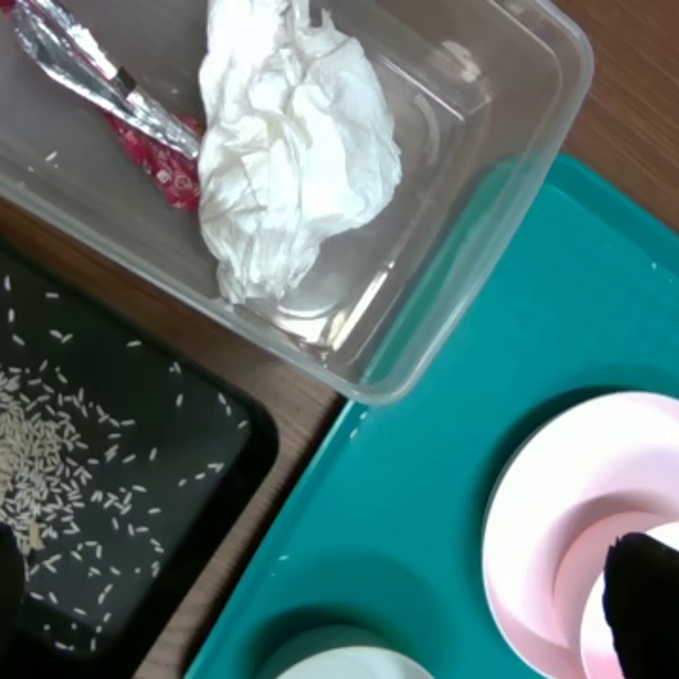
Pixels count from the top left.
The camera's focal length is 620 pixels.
<question>Is the pink plate near (630,453) still farther away than 20 cm along the line the tool tip is pointing?</question>
<answer>Yes.</answer>
<question>In order to align with the teal tray near (606,314), should the arm translate left or right? Reply in plain English.</question>
<answer>Relative to my fingers, the teal tray near (606,314) is on my right.</answer>
<question>lateral offset of the white tissue near (300,170) from the gripper fingers in centimeters? Reply in plain English.</question>
<answer>The side offset from the fingertips to the white tissue near (300,170) works out to 0.8 cm to the left.</answer>
<question>What is the forward (approach-axis) distance from the jaw tips to the white tissue near (300,170) in centimeters? Reply in plain English.</question>
<answer>The white tissue near (300,170) lies ahead of the gripper tips, along the gripper axis, by 23.2 cm.</answer>
<question>If the end effector travels 40 cm straight along where it's pointed, does it stop short of the teal tray near (606,314)?</question>
<answer>No.</answer>
<question>How far is the pink plate near (630,453) displaced sideways from the gripper fingers in centimeters? Reply in plain English.</question>
<answer>The left-right offset of the pink plate near (630,453) with respect to the end effector is 19.8 cm to the right.</answer>
